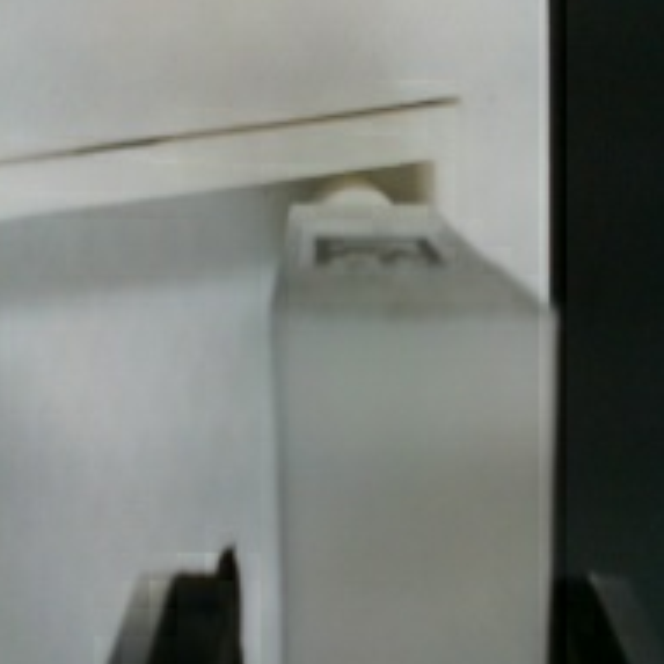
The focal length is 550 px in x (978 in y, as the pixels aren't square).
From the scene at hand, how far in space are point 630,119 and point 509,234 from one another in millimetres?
55

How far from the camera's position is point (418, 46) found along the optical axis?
124mm

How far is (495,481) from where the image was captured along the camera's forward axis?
0.073m

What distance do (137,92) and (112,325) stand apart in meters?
0.048

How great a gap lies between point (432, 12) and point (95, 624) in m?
0.137

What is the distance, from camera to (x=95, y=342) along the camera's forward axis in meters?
0.157

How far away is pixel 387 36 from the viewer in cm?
12.3

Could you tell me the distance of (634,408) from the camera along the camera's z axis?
0.546ft

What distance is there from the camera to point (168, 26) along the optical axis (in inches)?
4.76

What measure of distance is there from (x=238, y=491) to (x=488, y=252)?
0.272 ft

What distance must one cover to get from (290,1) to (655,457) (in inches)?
5.32

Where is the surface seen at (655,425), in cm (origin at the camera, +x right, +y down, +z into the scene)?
(10.0, 1.6, 16.7)

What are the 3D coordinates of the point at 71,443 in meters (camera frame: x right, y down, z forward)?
(-0.074, 0.018, 0.160)

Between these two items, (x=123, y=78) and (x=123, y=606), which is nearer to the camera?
(x=123, y=78)

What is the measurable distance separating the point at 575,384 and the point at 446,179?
0.066 m

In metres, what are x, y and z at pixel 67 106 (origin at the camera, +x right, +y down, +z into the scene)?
(-0.058, -0.028, 0.123)

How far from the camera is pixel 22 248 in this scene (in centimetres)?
15.2

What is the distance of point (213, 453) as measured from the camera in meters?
0.163

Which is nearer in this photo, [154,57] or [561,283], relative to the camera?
[154,57]

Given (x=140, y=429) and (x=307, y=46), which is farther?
(x=140, y=429)

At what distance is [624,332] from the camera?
0.163 m
